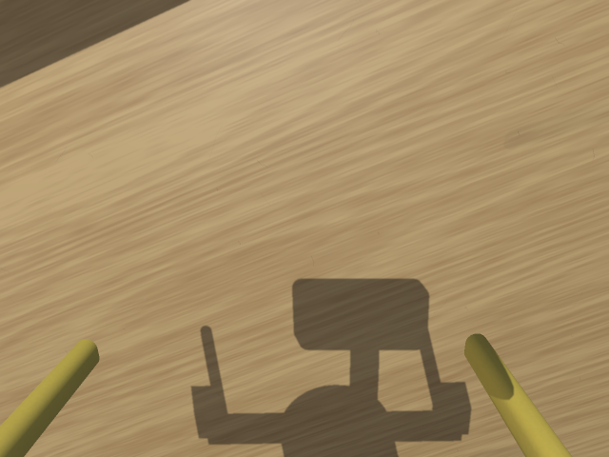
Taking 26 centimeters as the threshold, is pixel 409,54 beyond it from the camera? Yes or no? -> No.
